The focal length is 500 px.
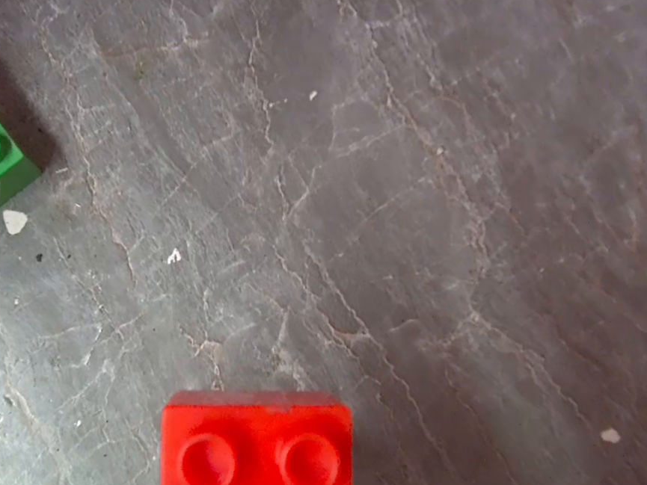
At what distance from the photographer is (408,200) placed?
0.683 ft

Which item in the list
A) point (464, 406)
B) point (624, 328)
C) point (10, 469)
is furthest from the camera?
point (624, 328)

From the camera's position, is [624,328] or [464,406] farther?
[624,328]

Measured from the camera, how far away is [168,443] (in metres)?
0.077

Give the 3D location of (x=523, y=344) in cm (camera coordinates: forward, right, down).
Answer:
(21.0, 7.6, 3.8)

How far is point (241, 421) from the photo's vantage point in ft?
0.259

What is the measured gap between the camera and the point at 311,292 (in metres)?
0.193

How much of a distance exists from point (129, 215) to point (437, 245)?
0.120 m

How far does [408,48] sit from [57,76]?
0.137 meters

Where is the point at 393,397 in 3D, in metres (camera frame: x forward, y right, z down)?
(0.194, 0.025, 0.056)

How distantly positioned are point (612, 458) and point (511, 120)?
13.1cm

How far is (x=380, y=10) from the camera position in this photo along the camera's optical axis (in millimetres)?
218

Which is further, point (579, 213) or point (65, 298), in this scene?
point (579, 213)

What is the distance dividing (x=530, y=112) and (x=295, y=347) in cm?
13.1

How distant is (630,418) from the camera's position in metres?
0.215

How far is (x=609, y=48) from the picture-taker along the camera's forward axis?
23.9cm

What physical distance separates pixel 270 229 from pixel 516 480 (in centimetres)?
13.1

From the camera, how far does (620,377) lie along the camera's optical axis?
21.7 cm

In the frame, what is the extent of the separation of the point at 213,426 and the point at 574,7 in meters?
0.230

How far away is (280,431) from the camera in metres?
0.080

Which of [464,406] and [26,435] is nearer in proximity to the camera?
[26,435]

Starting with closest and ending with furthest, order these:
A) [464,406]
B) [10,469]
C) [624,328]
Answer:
[10,469] → [464,406] → [624,328]

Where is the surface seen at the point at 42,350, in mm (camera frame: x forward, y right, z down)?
(167, -103, 36)
